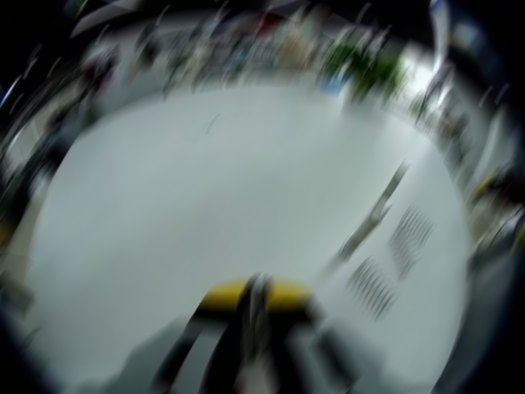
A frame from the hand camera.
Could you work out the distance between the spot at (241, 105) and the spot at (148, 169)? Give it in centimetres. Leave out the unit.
32
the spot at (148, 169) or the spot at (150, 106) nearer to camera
spot at (148, 169)
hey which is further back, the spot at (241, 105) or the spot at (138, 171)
spot at (241, 105)
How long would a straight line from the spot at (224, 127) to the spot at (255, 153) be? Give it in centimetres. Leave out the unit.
12
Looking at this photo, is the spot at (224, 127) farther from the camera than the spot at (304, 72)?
No.
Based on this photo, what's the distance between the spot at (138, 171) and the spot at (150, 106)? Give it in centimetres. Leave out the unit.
50
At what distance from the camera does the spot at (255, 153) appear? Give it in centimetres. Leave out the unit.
25
